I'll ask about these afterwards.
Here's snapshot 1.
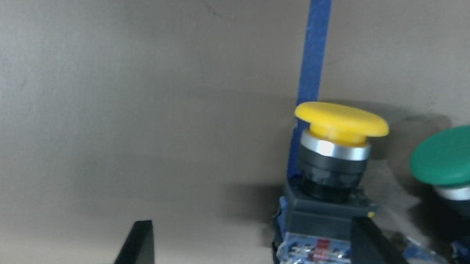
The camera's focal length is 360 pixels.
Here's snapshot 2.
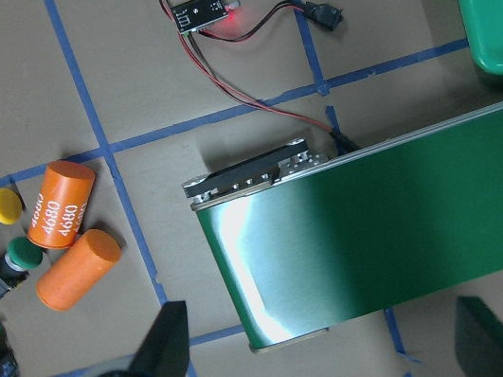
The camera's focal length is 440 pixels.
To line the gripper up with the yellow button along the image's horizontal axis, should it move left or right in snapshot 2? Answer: left
